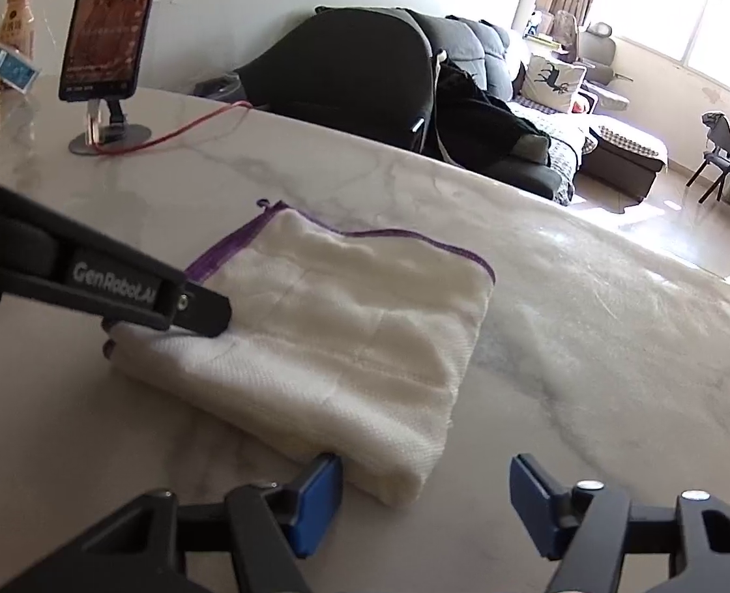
Query: The surface at [124, 174] to the surface at [311, 422], how far in m? Number only.
Result: 0.285
Query: what's the real distance the surface at [35, 316] to the surface at [269, 211]
Give it in m. Number only.
Result: 0.143
Query: At what distance from the camera does the surface at [311, 422] appear in m? Number only.
Result: 0.160
